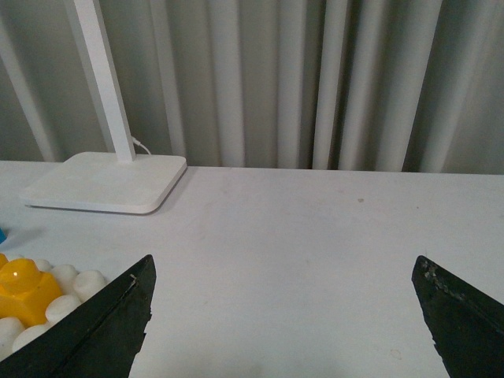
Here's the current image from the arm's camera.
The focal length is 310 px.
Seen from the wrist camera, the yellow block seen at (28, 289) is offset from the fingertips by 19.8 cm to the left.
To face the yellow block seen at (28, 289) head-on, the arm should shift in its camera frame down.
